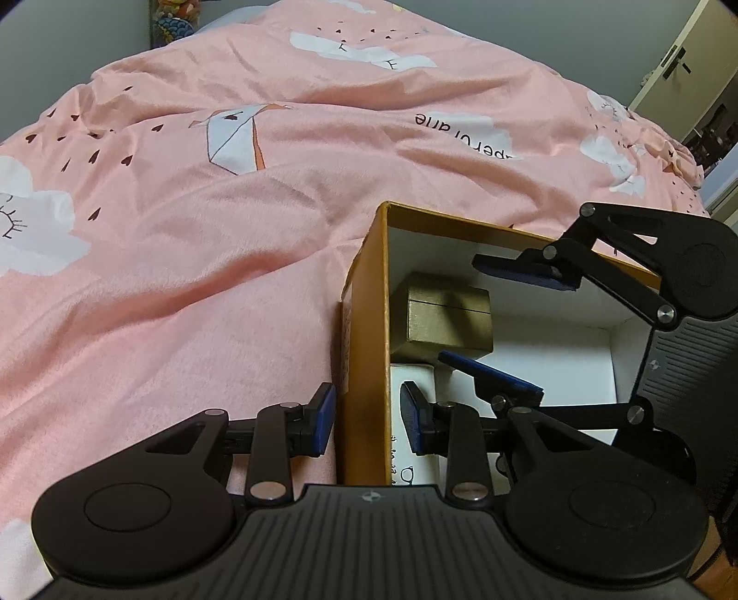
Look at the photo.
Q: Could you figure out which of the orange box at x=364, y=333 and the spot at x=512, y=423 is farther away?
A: the orange box at x=364, y=333
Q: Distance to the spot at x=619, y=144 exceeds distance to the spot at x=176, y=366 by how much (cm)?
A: about 40.2 centimeters
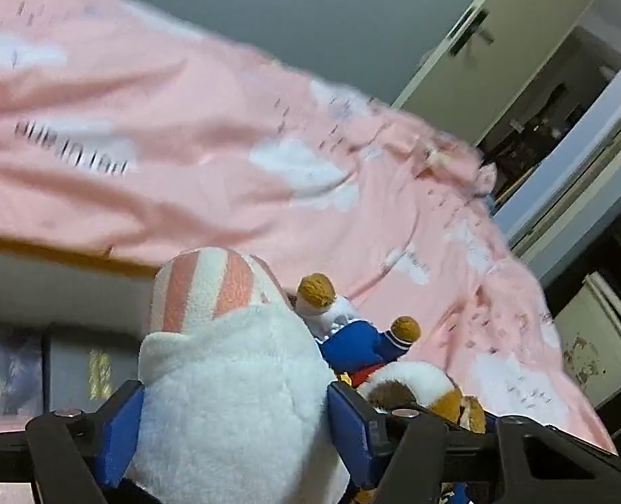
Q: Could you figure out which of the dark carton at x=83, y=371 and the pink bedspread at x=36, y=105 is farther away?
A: the pink bedspread
